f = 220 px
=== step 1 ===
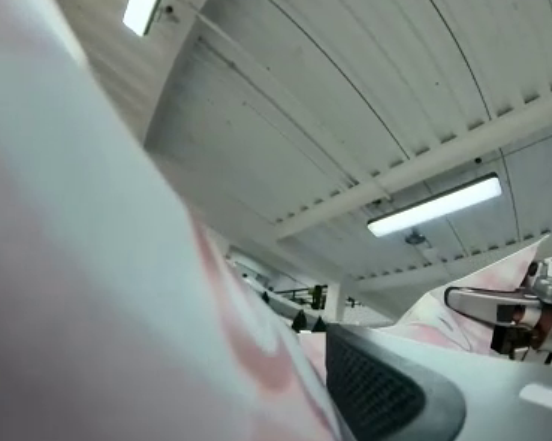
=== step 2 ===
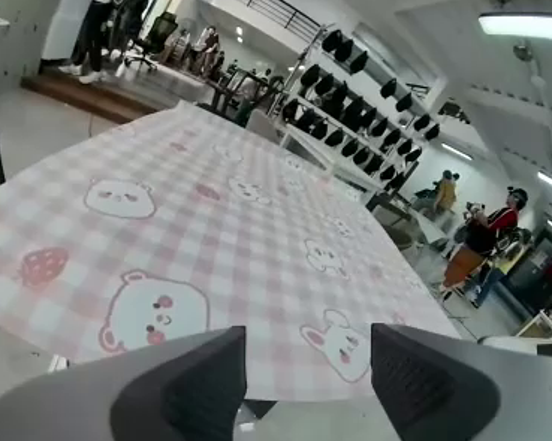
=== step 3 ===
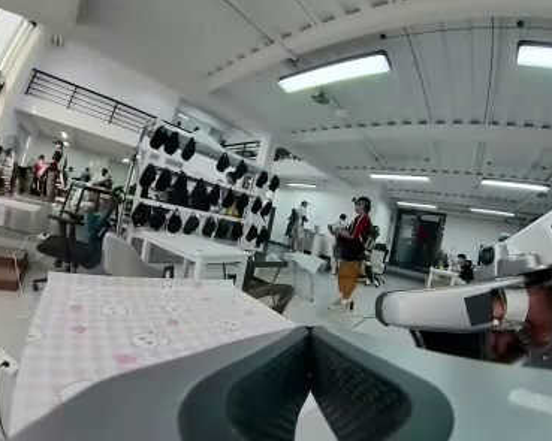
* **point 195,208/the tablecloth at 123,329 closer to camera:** The tablecloth at 123,329
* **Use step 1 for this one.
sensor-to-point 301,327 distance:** 7 feet
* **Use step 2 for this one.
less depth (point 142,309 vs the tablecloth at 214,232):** Point 142,309
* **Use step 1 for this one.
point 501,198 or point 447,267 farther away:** Point 447,267
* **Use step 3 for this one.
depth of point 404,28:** 4 feet
